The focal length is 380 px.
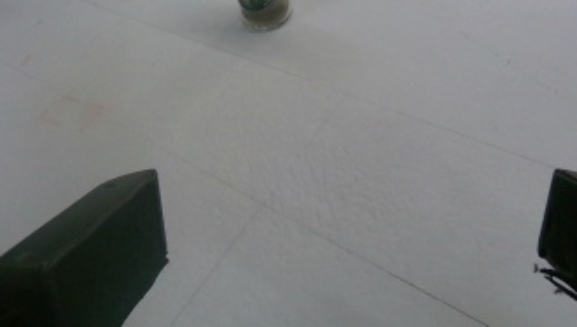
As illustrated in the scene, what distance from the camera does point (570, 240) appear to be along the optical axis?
78 mm

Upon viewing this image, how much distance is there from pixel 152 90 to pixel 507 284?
25.4cm

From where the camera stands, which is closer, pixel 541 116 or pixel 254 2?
pixel 541 116

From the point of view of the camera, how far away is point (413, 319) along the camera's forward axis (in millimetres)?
166

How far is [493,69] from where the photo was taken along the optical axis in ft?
0.778

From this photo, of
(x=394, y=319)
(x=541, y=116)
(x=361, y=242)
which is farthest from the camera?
(x=541, y=116)

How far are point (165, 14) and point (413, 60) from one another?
0.218 meters

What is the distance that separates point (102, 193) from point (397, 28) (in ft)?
0.826

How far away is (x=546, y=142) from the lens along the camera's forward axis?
0.661 ft

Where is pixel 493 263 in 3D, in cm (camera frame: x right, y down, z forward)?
(9.7, 4.7, 17.2)

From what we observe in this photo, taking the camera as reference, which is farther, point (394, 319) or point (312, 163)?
point (312, 163)

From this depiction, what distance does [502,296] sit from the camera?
0.163 meters

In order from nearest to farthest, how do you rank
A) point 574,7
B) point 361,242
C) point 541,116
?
point 361,242
point 541,116
point 574,7

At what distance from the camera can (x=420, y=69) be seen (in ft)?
0.817

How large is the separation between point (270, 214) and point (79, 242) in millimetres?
148

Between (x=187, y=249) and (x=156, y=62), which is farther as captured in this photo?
(x=156, y=62)

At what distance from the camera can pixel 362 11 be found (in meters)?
0.293

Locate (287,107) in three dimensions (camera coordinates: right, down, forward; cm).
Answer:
(0.0, -3.7, 25.1)

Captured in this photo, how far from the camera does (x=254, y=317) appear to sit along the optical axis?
0.589 ft

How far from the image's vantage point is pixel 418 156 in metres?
0.212

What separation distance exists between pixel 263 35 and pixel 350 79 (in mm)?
87

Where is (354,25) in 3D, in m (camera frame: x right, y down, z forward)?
(0.051, -0.106, 0.286)

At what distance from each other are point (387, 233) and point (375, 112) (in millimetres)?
81
